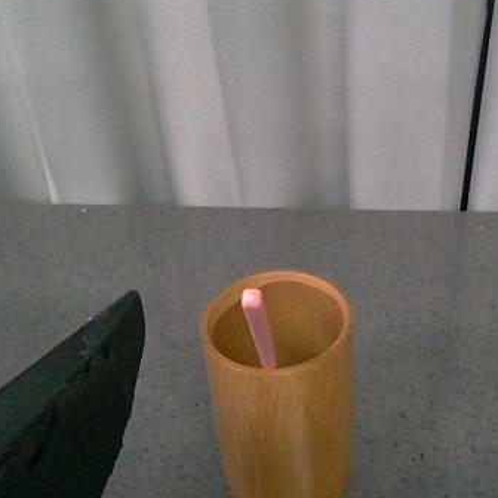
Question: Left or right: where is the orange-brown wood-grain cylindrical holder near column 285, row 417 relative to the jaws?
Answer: Left

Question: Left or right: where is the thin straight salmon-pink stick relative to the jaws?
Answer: Left

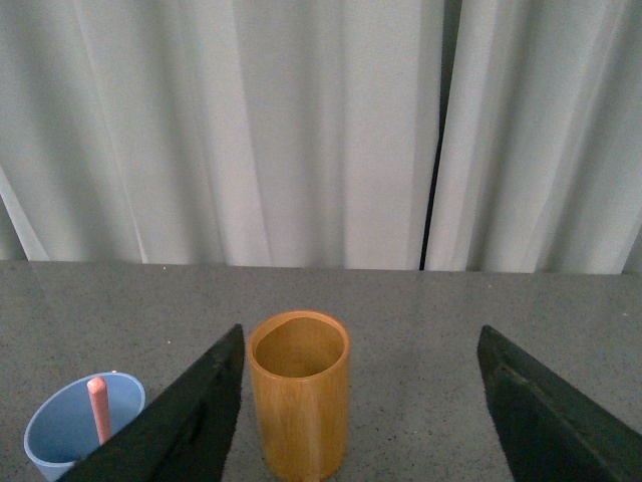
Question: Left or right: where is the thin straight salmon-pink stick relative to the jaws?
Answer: Left

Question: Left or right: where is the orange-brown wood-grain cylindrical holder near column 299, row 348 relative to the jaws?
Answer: Left

